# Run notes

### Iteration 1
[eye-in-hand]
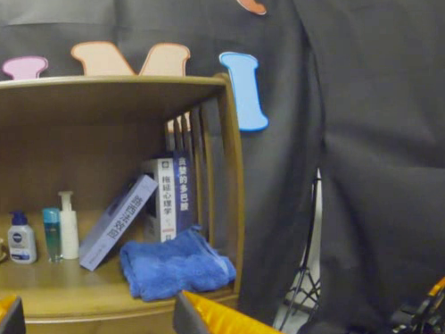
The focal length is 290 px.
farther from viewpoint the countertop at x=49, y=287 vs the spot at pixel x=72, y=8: the spot at pixel x=72, y=8
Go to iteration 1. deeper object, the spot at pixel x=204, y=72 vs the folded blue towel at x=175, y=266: the spot at pixel x=204, y=72
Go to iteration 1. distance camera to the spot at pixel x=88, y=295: 39 cm

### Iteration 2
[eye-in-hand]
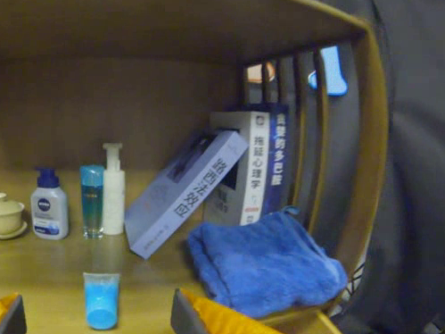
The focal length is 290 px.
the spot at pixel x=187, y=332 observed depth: 12 cm
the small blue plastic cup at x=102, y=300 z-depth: 24 cm
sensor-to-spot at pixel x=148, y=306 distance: 29 cm

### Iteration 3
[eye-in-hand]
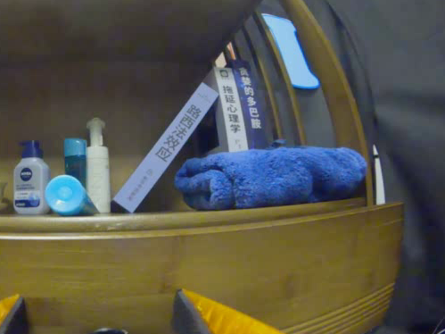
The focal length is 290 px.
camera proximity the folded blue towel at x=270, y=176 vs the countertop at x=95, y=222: the countertop
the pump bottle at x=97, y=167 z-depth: 45 cm
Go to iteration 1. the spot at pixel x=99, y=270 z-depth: 52 cm
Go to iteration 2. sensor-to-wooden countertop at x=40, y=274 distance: 30 cm
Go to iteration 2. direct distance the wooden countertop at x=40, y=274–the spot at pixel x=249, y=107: 44 cm
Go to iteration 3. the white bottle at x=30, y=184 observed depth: 38 cm
